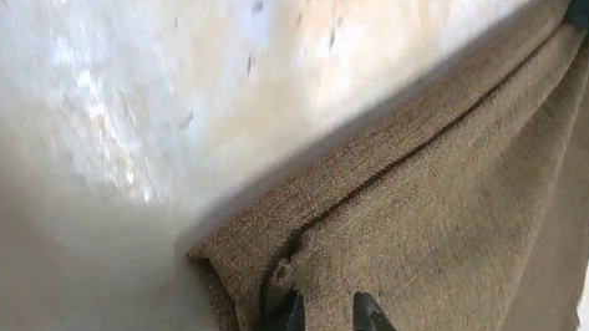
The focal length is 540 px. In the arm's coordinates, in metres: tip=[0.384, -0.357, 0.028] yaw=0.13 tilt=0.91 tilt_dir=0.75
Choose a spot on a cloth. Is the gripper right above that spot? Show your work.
Cloth: pixel (437, 218)
Spot straight below the gripper: (314, 299)
Gap right in the image ≈ 0.061 m
Gap up in the image ≈ 0.008 m
Image right, in the arm's axes = (cos(yaw), sin(yaw)) = (cos(0.13), sin(0.13)) = (0.992, 0.130)
Image up, in the arm's axes = (-sin(yaw), cos(yaw)) = (-0.130, 0.992)
Move = gap right × image right + gap up × image up = 0.061 × (0.992, 0.130) + 0.008 × (-0.130, 0.992) = (0.059, 0.016) m
New position = tip + move = (0.384, -0.357) + (0.059, 0.016) = (0.443, -0.341) m
Length of the move = √(0.059² + 0.016²) = 0.061 m
Lined up (within 0.02 m)? 0.061 ≥ 0.02, so no
